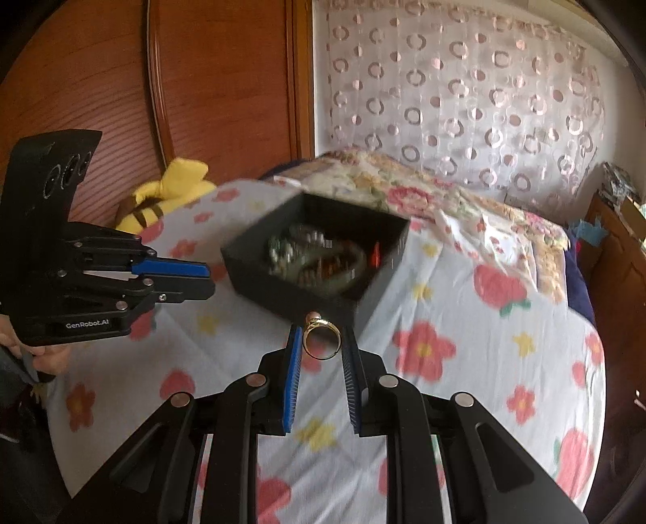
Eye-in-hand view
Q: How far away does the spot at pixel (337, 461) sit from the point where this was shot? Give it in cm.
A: Roughly 12.5 cm.
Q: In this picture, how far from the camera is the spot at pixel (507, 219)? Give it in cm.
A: Estimated at 87.8 cm.
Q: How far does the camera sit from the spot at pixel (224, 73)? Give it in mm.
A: Around 676 mm.
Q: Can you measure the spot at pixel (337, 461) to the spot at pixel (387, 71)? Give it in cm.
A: Roughly 213.0 cm.
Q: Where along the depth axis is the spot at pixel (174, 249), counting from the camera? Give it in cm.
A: 29.4 cm or so.
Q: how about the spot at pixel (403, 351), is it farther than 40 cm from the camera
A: no
